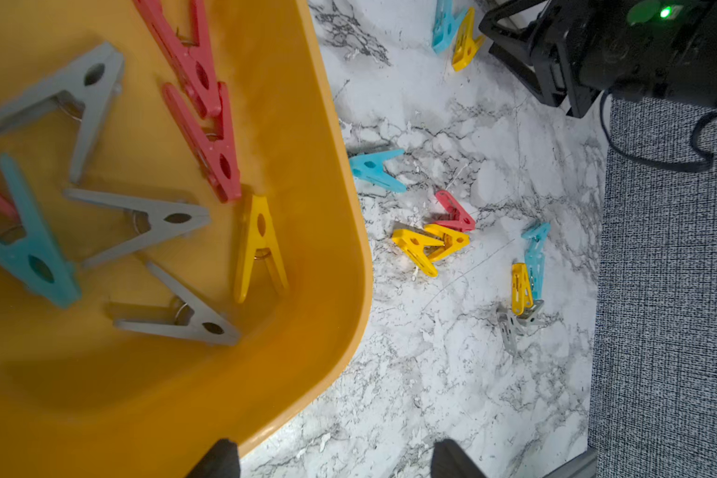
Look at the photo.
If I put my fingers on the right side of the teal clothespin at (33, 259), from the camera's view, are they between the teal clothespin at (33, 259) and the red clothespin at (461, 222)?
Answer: yes
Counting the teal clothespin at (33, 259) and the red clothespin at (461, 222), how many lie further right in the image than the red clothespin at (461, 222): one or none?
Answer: none
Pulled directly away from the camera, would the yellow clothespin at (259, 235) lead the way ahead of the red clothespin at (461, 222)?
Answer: no
